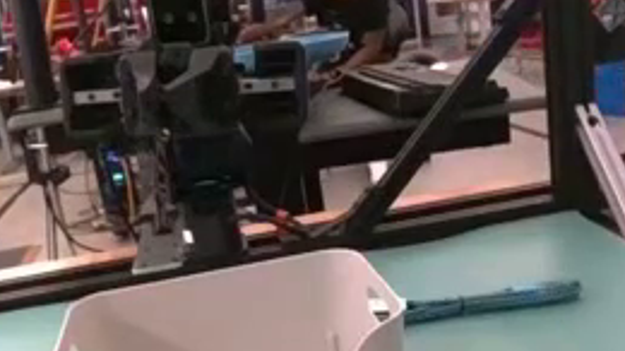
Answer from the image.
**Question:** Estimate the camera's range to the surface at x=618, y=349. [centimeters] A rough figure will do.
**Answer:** Approximately 60 centimeters.

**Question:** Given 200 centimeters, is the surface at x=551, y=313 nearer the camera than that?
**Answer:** yes

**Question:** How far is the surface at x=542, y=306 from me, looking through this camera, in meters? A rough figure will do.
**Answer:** Maybe 0.70 meters.

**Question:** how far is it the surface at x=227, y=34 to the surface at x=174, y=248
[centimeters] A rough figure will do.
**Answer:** 21 centimeters or so.

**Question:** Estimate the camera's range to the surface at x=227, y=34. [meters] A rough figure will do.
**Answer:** It's about 0.67 meters away.

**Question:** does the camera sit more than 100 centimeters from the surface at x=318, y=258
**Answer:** no

